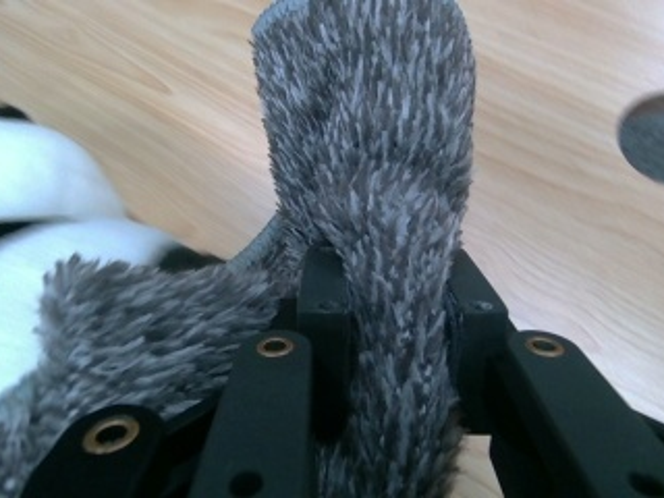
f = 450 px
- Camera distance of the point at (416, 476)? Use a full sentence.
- The point at (416, 476) has a depth from the camera of 7.4cm.
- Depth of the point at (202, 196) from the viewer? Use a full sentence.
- From the viewpoint of this photo, the point at (202, 196) is 24.4cm away.
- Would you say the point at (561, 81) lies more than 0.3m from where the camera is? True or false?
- false
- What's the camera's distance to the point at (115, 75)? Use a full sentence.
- The camera is separated from the point at (115, 75) by 28.6cm.
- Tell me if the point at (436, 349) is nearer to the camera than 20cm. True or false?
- true
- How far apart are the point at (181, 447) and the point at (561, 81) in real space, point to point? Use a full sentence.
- From the point at (181, 447) to the point at (561, 81) it is 23.5cm.
